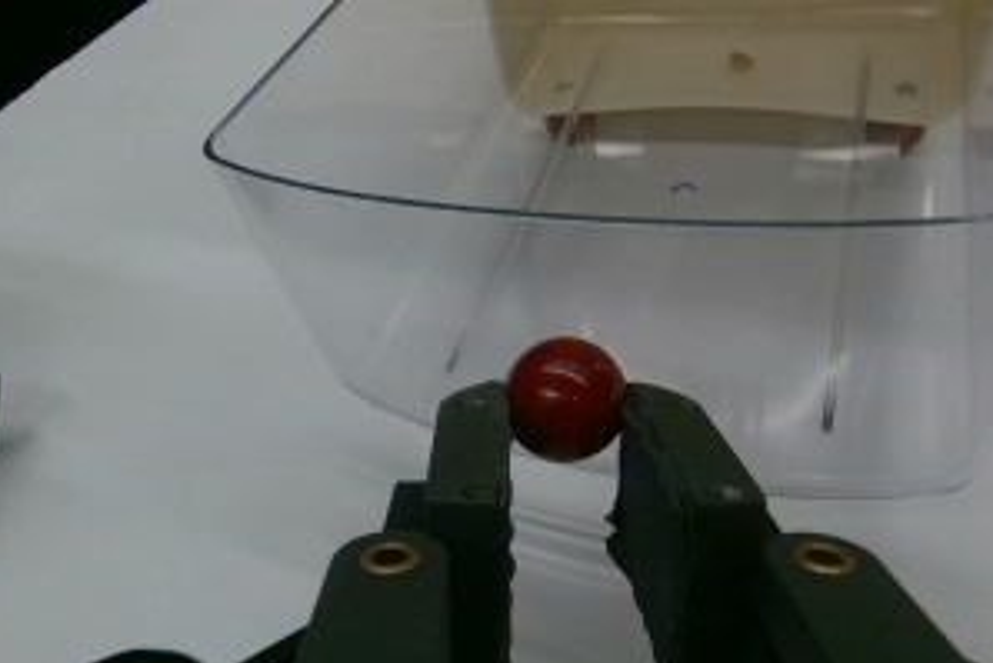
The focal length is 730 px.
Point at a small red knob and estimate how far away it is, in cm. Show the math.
Position in the image: (568, 394)
Edges: (566, 338), (566, 461)
Apparent span = 461 - 338 = 123 px
Actual span ≈ 1.6 cm
Distance = focal length · actual span / apparent span = 730 · 1.6 / 123 = 9.5 cm
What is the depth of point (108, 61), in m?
0.355
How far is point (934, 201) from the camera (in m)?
0.190
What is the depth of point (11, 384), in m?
0.213
